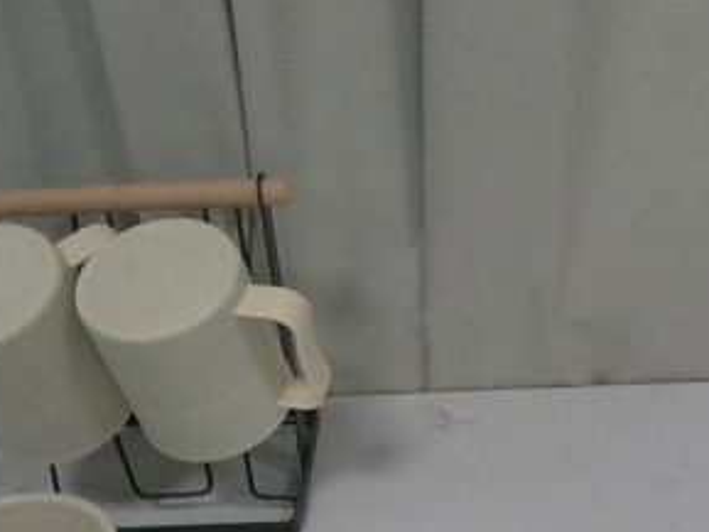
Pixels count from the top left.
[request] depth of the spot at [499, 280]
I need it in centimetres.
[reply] 59.3 centimetres
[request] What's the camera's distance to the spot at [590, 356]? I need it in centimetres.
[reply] 62.6 centimetres
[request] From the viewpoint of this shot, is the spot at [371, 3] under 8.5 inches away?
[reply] No
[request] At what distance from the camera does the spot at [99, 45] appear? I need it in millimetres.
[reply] 541 millimetres
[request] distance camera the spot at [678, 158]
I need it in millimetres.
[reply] 547 millimetres
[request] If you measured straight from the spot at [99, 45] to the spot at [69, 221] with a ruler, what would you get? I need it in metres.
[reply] 0.093 metres
